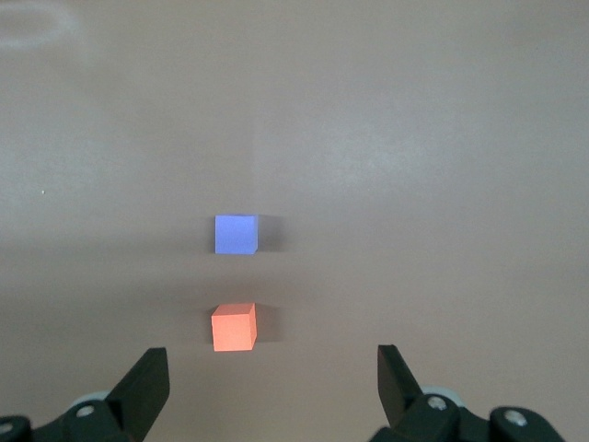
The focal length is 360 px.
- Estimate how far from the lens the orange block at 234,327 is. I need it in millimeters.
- Roughly 572 millimeters
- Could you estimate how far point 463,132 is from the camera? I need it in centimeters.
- Roughly 58.8 centimeters
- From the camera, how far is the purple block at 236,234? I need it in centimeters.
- Roughly 55.3 centimeters
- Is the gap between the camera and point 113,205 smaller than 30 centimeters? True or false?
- False
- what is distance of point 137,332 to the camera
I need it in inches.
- Roughly 25.2 inches
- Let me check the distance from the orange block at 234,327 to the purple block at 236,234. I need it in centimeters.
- Roughly 15.2 centimeters
